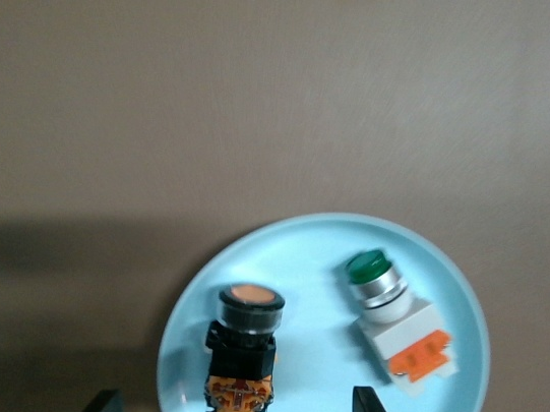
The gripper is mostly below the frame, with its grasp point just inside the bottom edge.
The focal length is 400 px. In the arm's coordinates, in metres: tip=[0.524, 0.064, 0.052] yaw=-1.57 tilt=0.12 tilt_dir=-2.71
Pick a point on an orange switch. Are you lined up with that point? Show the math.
Orange switch: at (244, 351)
Where the gripper would land: (241, 359)
Gap right in the picture: about 0.002 m
Gap up in the picture: about 0.004 m
Picture right, in the arm's axes = (cos(yaw), sin(yaw)) = (cos(-1.57), sin(-1.57)) = (0.001, -1.000)
Picture up, in the arm's axes = (-sin(yaw), cos(yaw)) = (1.000, 0.001)
Move = gap right * picture right + gap up * picture up = 0.002 * (0.001, -1.000) + 0.004 * (1.000, 0.001) = (0.004, -0.002) m
Target = tip + move = (0.524, 0.064) + (0.004, -0.002) = (0.528, 0.062) m
Distance to move = sqrt(0.004^2 + (-0.002)^2) = 0.004 m
Lined up (within 0.02 m)? 0.004 < 0.02, so yes
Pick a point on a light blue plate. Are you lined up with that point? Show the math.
Light blue plate: at (312, 254)
Where the gripper would land: (241, 359)
Gap right in the picture: about 0.040 m
Gap up in the picture: about 0.047 m
Picture right, in the arm's axes = (cos(yaw), sin(yaw)) = (cos(-1.57), sin(-1.57)) = (0.001, -1.000)
Picture up, in the arm's axes = (-sin(yaw), cos(yaw)) = (1.000, 0.001)
Move = gap right * picture right + gap up * picture up = 0.040 * (0.001, -1.000) + 0.047 * (1.000, 0.001) = (0.047, -0.040) m
Target = tip + move = (0.524, 0.064) + (0.047, -0.040) = (0.571, 0.024) m
Distance to move = sqrt(0.047^2 + (-0.040)^2) = 0.062 m
Lined up (within 0.02 m)? 0.062 >= 0.02, so no
